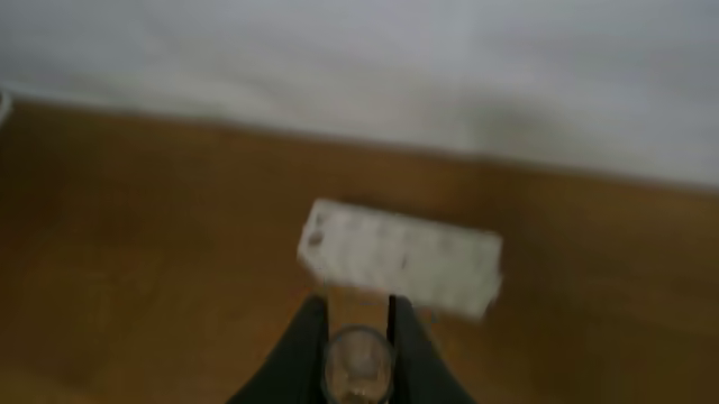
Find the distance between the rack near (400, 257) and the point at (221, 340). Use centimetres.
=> 23.3 cm.
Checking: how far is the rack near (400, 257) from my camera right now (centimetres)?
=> 34.0 cm.
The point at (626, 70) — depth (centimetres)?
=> 31.2 cm.
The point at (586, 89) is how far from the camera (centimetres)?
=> 33.8 cm.
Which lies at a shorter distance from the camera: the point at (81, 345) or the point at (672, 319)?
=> The point at (672, 319).
